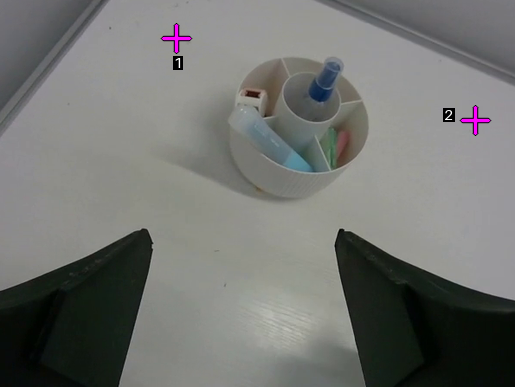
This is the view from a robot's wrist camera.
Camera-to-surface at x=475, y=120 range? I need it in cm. 53.4
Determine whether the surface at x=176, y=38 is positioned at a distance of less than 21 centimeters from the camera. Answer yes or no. No
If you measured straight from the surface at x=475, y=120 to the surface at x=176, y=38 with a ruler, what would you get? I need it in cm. 47.7
